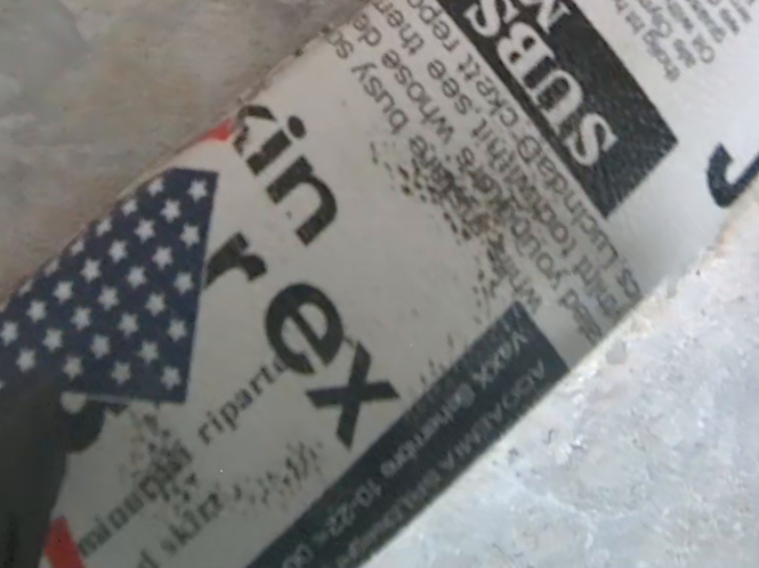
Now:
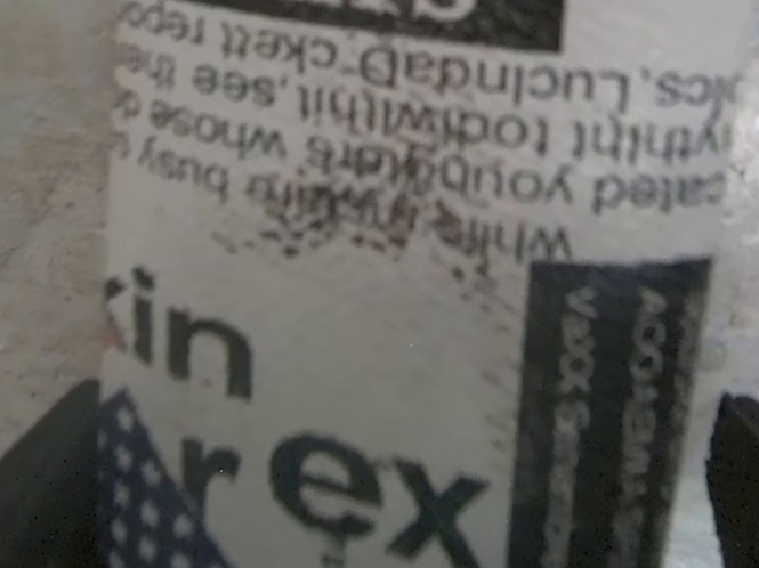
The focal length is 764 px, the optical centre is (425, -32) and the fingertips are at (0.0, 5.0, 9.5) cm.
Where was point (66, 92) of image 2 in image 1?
[194, 129]
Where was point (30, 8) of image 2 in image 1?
[178, 60]
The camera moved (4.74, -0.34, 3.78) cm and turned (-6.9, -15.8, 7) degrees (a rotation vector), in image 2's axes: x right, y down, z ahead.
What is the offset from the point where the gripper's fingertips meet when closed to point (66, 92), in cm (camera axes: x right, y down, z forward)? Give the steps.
Match in image 1: (194, 129)
Lens distortion: small
Without the rotation = (194, 129) rotated by (6.9, 15.8, -7) degrees = (428, 43)
Parallax in x = 428 - 66 = 362 px
Pixels from centre = 428 - 425 = 3 px
Depth = (focal length × move right - pixels from centre × move ahead) / parallax = (764 × 4.74 - 3 × 3.78) / 362 = (3621.36 - 11.34) / 362 = 3610.02 / 362 = 10.0 cm
Right of the camera = (x - centre x) × depth / focal length = (66 - 425) × 10.0 / 764 = -4.7 cm
Down from the camera = (y - centre y) × depth / focal length = (92 - (-32)) × 10.0 / 764 = 1.6 cm
Offset = (right, down, depth) - fingertips = (-4.7, 1.6, 10.0) - (0.0, 5.0, 9.5) = (-4.7, -3.4, 0.5) cm
Would closing now pinch that exact spot? no
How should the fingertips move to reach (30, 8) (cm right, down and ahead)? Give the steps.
Match in image 1: (178, 60)
Lens distortion: small
Without the rotation = (178, 60) rotated by (6.9, 15.8, -7) degrees = (404, -20)
Parallax in x = 404 - 30 = 374 px
Pixels from centre = 404 - 425 = -21 px
Depth = (focal length × move right - pixels from centre × move ahead) / parallax = (764 × 4.74 - (-21) × 3.78) / 374 = (3621.36 - (-79.38)) / 374 = 3700.74 / 374 = 9.9 cm
Right of the camera = (x - centre x) × depth / focal length = (30 - 425) × 9.9 / 764 = -5.1 cm
Down from the camera = (y - centre y) × depth / focal length = (8 - (-32)) × 9.9 / 764 = 0.5 cm
Offset = (right, down, depth) - fingertips = (-5.1, 0.5, 9.9) - (0.0, 5.0, 9.5) = (-5.1, -4.5, 0.4) cm
Would closing now pinch that exact spot? no
